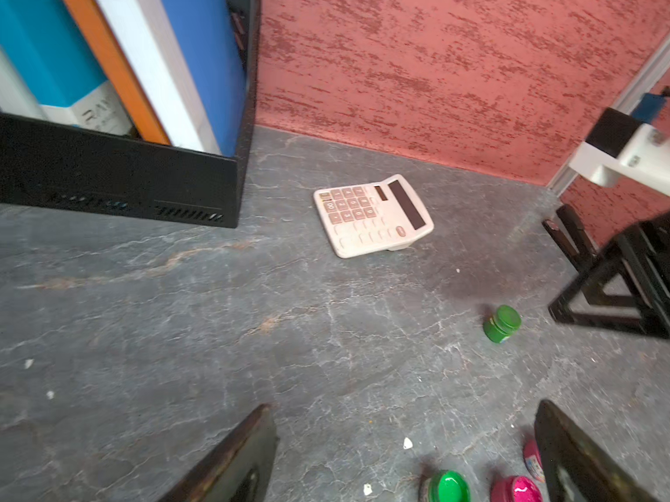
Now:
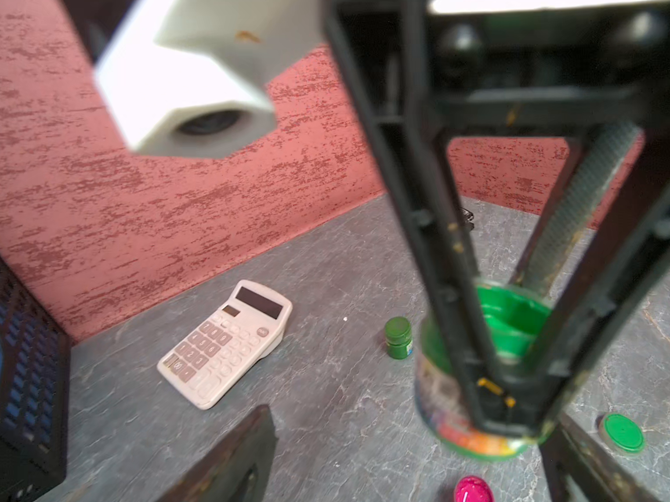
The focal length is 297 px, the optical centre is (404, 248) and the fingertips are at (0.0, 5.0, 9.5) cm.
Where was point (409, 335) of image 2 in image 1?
[514, 330]
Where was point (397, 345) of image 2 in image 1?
[499, 329]
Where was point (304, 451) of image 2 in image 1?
[399, 349]
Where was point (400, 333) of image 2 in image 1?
[508, 323]
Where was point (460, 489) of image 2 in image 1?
[515, 482]
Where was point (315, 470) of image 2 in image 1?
[403, 369]
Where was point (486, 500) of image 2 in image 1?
out of view
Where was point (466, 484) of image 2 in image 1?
[521, 482]
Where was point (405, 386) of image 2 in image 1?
[488, 365]
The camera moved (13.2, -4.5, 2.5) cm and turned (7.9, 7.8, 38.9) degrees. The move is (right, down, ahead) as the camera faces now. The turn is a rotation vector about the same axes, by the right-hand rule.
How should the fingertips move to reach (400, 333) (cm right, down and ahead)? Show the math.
Same point in image 1: (508, 323)
Lens distortion: small
Without the rotation = (508, 323) rotated by (-7.9, -7.8, -38.9) degrees = (506, 292)
Shift in x = 506 - 400 = 106 px
Pixels from centre = 506 - 404 = 102 px
Depth = (focal length * move right - pixels from centre * move ahead) / shift = (297 * 13.2 - 102 * 2.5) / 106 = (3920.4 - 255) / 106 = 3665.4 / 106 = 34.6 cm
Right of the camera: about -0.5 cm
Down from the camera: about 9.2 cm
From the fingertips = (right, down, depth) - fingertips = (-0.5, 9.2, 34.6) - (0.0, 5.0, 9.5) = (-0.5, 4.2, 25.1) cm
Is that point where the fingertips would close? no
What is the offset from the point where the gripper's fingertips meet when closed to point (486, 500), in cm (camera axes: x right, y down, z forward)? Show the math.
Same point in image 1: out of view, so can't triangulate
Depth: about 22.3 cm
Right of the camera: about 6.2 cm
Down from the camera: about 17.7 cm
From the fingertips = (right, down, depth) - fingertips = (6.2, 17.7, 22.3) - (0.0, 5.0, 9.5) = (6.2, 12.7, 12.8) cm
Is that point where the fingertips would close? no
